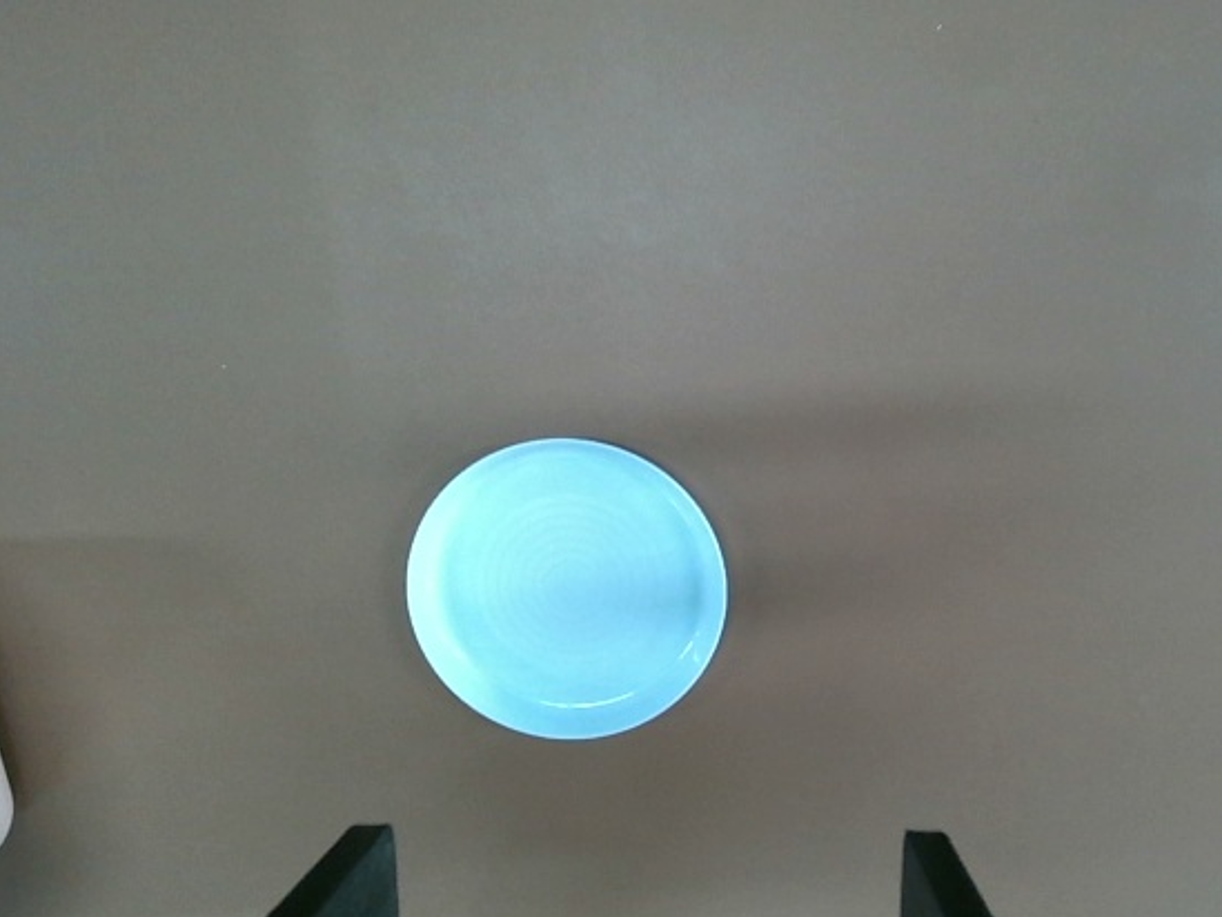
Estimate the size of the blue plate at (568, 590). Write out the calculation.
Actual span ≈ 18.4 cm
Edge pixels: (408, 588), (726, 588)
Span in pixels = 726 - 408 = 318 px
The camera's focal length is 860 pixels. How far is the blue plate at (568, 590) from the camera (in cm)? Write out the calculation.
Depth = focal length · actual span / span in pixels = 860 · 18.4 / 318 = 49.8 cm
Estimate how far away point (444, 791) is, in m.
0.547
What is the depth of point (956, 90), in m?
0.454
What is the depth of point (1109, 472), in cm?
51.4
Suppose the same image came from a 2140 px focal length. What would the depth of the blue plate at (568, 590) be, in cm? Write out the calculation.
Depth = focal length · actual span / span in pixels = 2140 · 18.4 / 318 = 123.8 cm
